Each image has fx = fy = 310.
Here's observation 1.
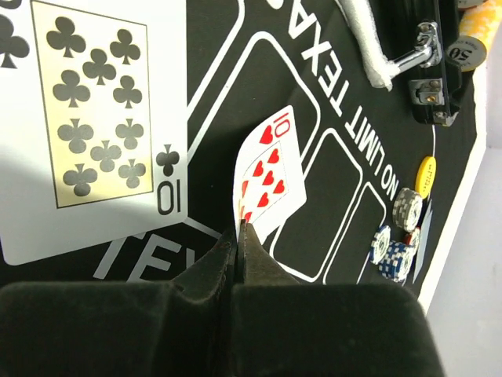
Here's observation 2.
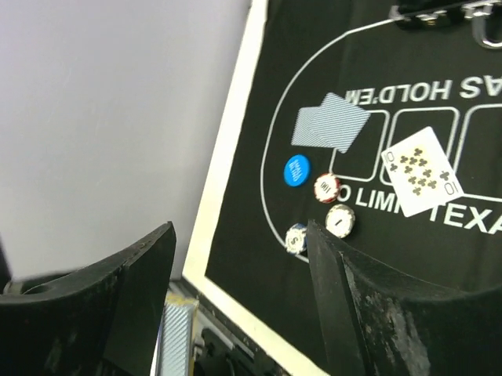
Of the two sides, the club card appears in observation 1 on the left.
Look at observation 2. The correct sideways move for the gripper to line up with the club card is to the right.
